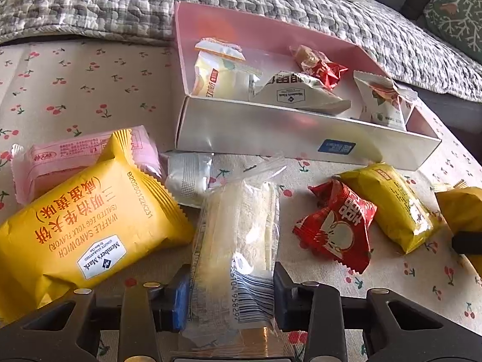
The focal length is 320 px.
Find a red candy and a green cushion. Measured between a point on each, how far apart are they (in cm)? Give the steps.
Red candy: at (335, 231), depth ≈ 18.2 cm
Green cushion: at (466, 12), depth ≈ 75.8 cm
Difference in the image plane ≈ 101.0 cm
Depth difference = 75.8 − 18.2 = 57.6 cm
Straight-line distance = √(difference in the image plane² + depth difference²) = √(101.0² + 57.6²) = 116.3 cm
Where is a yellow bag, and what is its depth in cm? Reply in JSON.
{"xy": [111, 214], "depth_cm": 13.6}
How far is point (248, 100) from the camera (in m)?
0.248
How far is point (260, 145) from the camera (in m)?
0.230
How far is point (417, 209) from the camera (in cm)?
21.3
